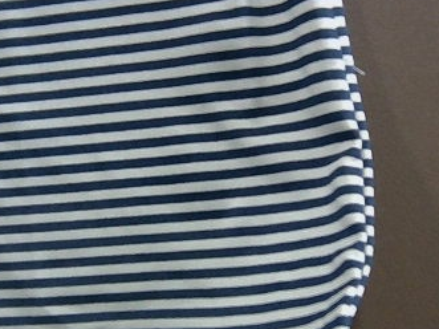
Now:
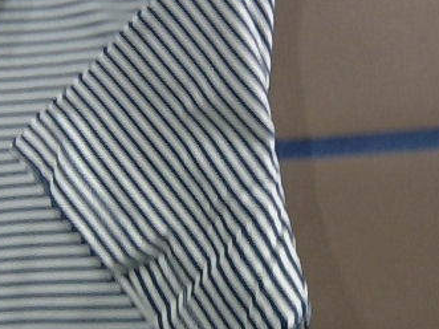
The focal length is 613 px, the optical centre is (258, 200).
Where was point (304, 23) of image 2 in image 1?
out of view
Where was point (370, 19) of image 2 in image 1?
out of view
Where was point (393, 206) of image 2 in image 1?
out of view
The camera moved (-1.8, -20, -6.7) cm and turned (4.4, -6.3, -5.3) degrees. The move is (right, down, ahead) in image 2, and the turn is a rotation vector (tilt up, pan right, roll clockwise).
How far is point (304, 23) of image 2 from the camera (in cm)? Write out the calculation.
Match in image 1: out of view, so can't triangulate
Depth ~ 29.2 cm
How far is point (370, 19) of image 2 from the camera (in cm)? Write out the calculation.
Match in image 1: out of view, so can't triangulate
Depth ~ 28.6 cm
